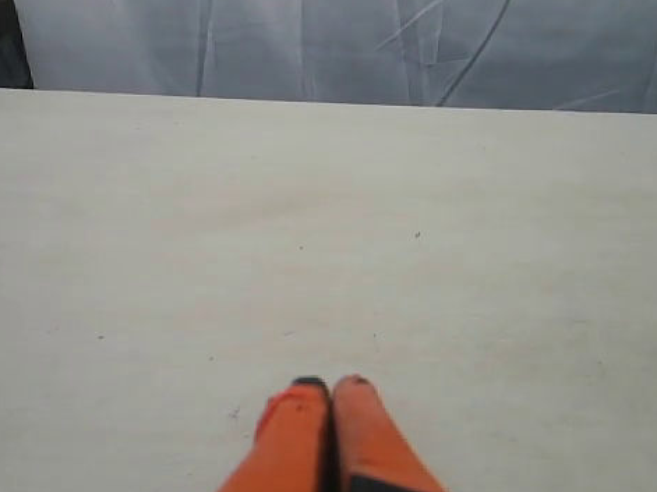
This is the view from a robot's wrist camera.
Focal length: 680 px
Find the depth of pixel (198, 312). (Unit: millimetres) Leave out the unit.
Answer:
405
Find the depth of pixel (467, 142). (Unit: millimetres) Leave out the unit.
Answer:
613
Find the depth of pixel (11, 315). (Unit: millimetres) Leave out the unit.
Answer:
397
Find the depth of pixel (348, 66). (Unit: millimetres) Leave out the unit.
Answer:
792
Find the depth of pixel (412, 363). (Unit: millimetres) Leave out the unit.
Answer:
377
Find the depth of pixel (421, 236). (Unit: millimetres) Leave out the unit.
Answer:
483
